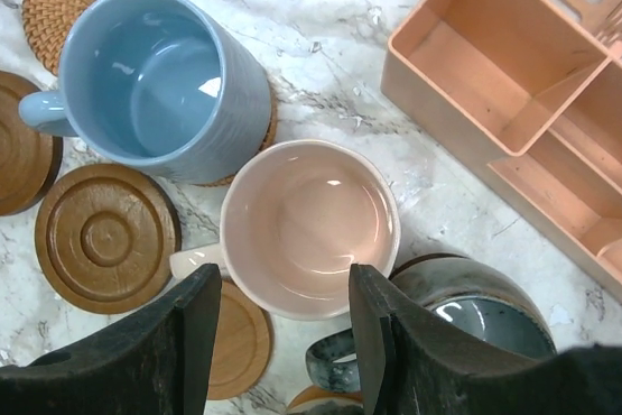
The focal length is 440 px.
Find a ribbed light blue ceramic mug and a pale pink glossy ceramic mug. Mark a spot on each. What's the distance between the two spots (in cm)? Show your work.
Ribbed light blue ceramic mug: at (161, 92), depth: about 30.1 cm
Pale pink glossy ceramic mug: at (311, 210), depth: about 30.1 cm
Offset in the image plane: about 13.0 cm
Depth offset = 30.1 - 30.1 = 0.0 cm
Straight-line distance = sqrt(offset in the image plane^2 + depth offset^2) = sqrt(13.0^2 + 0.0^2) = 13.0 cm
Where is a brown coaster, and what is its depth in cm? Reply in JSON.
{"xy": [2, 165], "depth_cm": 32.7}
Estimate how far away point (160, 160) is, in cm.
22.0
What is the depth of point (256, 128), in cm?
27.1
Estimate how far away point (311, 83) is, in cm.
30.3
